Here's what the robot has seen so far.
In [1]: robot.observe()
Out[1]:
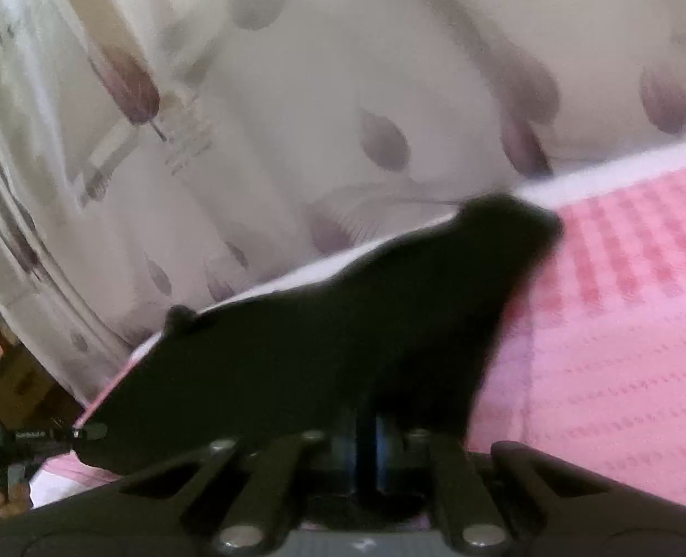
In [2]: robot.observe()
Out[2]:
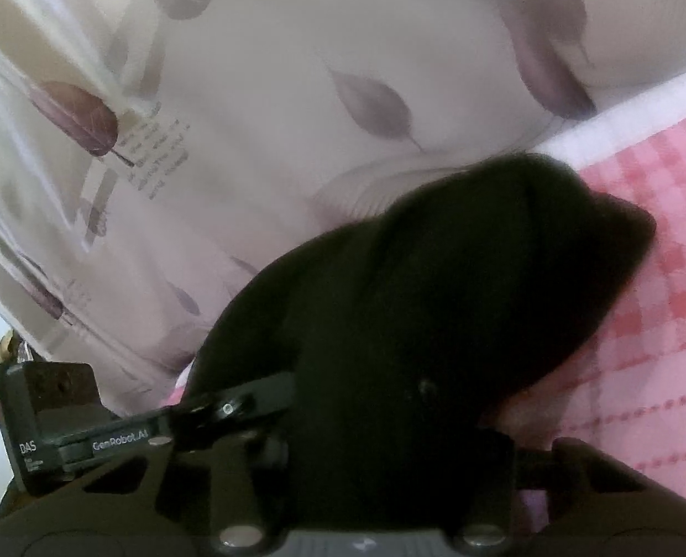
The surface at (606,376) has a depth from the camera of 123 millimeters.
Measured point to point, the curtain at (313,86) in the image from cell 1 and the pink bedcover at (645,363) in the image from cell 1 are 426 millimeters apart.
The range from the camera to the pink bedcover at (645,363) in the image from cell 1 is 154 millimeters.
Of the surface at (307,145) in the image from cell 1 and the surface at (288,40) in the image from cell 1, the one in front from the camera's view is the surface at (288,40) in the image from cell 1.
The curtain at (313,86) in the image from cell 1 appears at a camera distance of 439 millimeters.
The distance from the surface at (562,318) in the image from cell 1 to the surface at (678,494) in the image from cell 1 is 133 millimeters.
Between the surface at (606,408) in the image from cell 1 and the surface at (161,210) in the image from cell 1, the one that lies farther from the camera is the surface at (161,210) in the image from cell 1.
